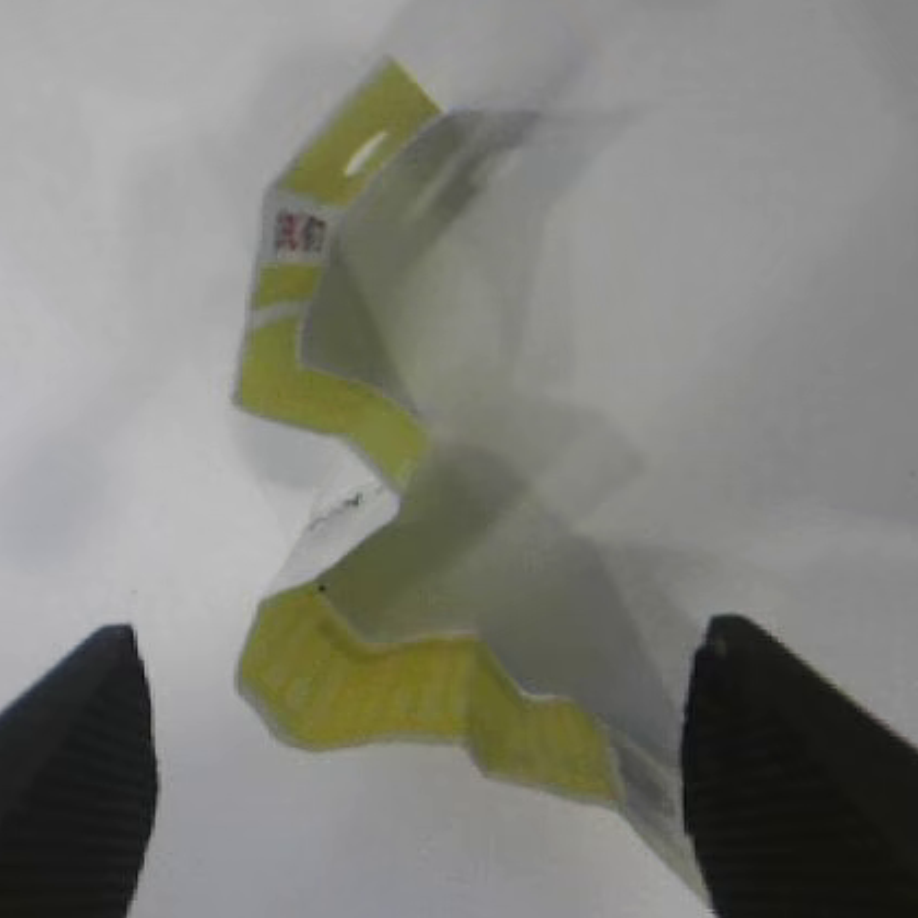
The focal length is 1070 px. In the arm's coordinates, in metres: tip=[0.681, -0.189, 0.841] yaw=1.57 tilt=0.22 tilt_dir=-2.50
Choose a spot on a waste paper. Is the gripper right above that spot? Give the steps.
Waste paper: pixel (418, 536)
Where the gripper would land: (442, 523)
Offset right in the picture: about -0.004 m
Offset up in the picture: about -0.002 m
Picture right, in the arm's axes = (cos(yaw), sin(yaw)) = (cos(1.57), sin(1.57)) = (0.001, 1.000)
Picture up, in the arm's axes = (-sin(yaw), cos(yaw)) = (-1.000, 0.001)
Move = offset right * picture right + offset up * picture up = -0.004 * (0.001, 1.000) + (-0.002) * (-1.000, 0.001) = (0.002, -0.004) m
Target = tip + move = (0.681, -0.189) + (0.002, -0.004) = (0.683, -0.193) m
Distance to move = sqrt(0.002^2 + (-0.004)^2) = 0.004 m
Lined up (within 0.02 m)? 0.004 < 0.02, so yes
